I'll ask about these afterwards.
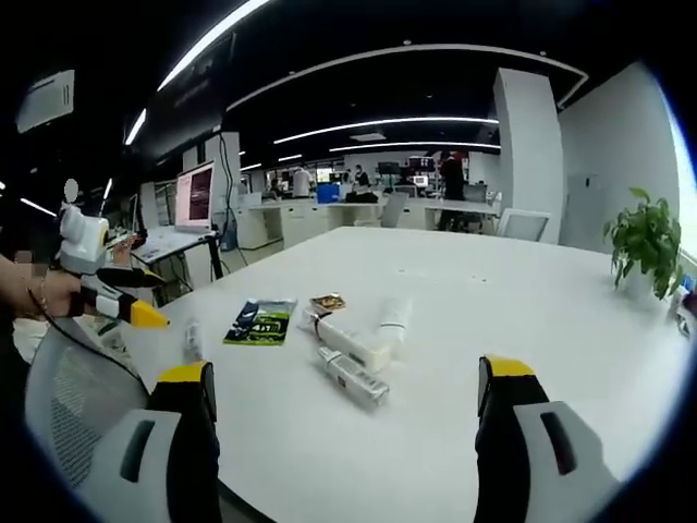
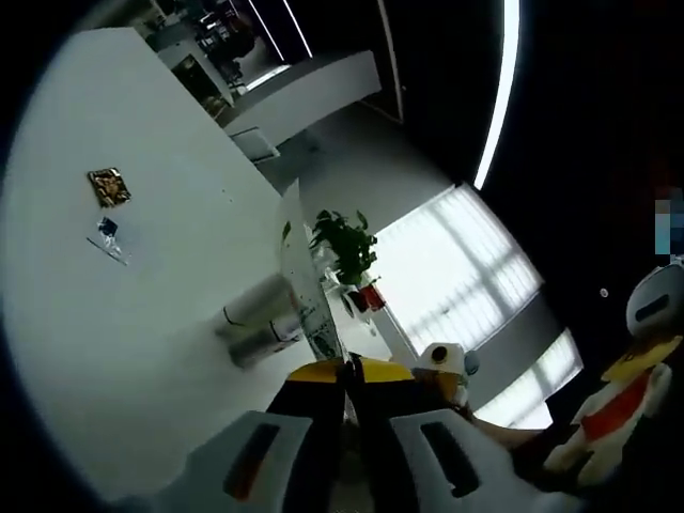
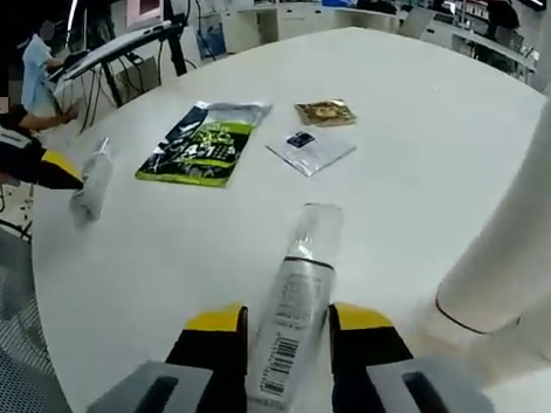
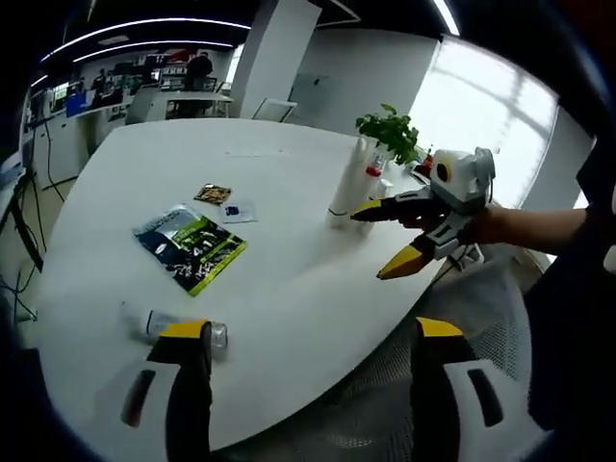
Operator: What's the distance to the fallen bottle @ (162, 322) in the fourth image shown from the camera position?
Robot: 0.139 m
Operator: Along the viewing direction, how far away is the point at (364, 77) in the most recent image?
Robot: 2.277 m
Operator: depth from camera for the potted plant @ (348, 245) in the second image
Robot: 1.026 m
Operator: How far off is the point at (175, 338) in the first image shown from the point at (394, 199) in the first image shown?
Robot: 2.239 m
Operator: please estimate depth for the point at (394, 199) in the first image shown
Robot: 2.266 m
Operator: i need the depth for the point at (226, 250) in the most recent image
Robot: 0.274 m
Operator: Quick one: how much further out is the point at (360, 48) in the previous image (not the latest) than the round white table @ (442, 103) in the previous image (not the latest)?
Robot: 0.225 m
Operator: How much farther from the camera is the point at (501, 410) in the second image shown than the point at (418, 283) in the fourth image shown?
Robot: 1.300 m
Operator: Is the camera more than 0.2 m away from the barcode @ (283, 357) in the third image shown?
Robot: no
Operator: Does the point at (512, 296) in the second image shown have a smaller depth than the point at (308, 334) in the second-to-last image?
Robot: no
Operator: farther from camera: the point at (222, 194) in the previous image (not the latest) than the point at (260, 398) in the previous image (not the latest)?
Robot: yes
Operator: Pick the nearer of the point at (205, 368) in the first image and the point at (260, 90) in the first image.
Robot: the point at (205, 368) in the first image
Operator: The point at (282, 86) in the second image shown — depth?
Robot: 2.063 m
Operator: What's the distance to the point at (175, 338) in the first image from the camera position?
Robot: 0.347 m
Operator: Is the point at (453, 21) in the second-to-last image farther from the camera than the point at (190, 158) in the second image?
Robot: yes
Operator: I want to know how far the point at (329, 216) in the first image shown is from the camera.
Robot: 2.855 m
